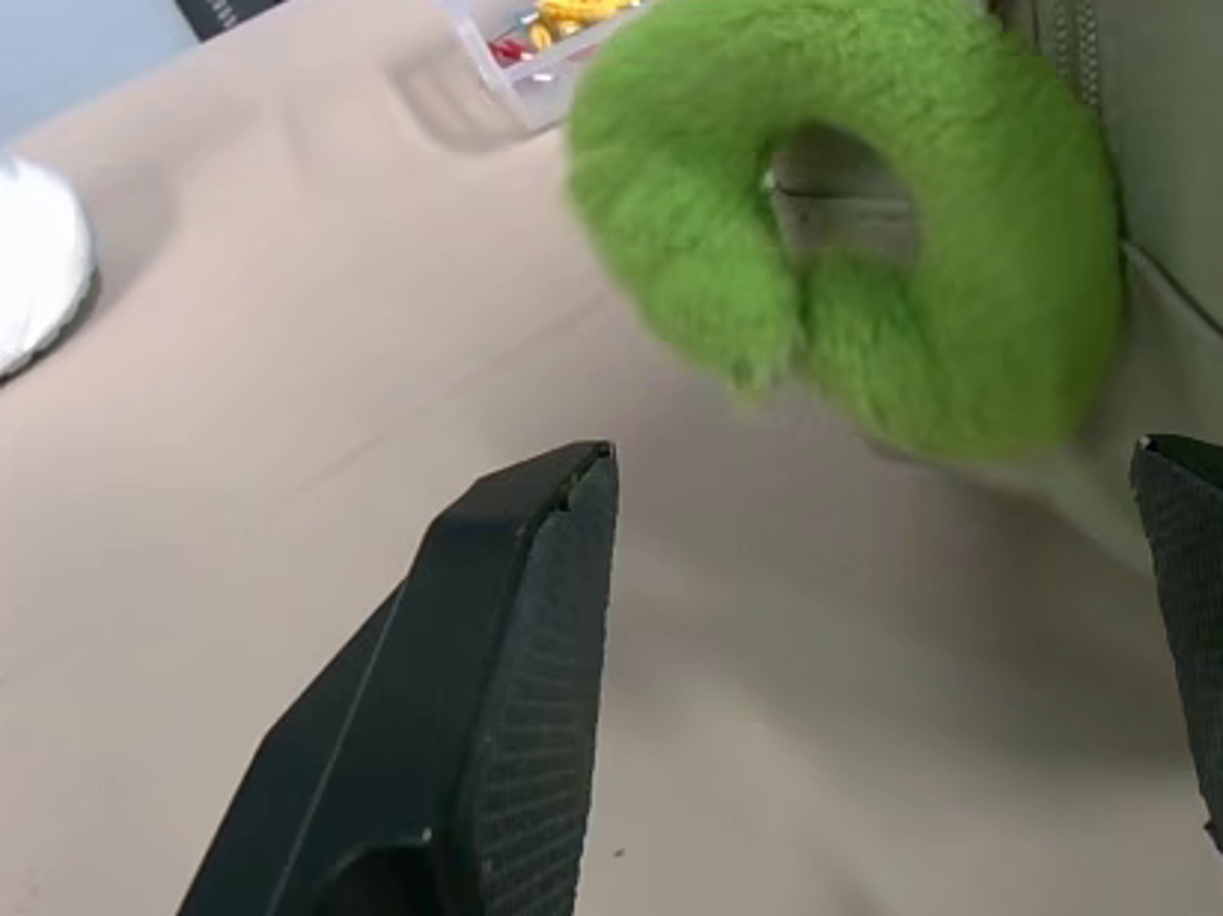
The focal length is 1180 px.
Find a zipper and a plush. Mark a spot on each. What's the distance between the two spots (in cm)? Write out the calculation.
Zipper: pixel (1066, 34), depth ≈ 12.0 cm
Plush: pixel (965, 352), depth ≈ 12.9 cm
Gap across the image ≈ 3.4 cm
Depth gap = 12.9 - 12.0 = 0.9 cm
Straight-line distance = √(gap across the image² + depth gap²) = √(3.4² + 0.9²) = 3.5 cm
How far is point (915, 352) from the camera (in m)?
0.13
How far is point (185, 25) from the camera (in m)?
0.81
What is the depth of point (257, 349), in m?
0.33
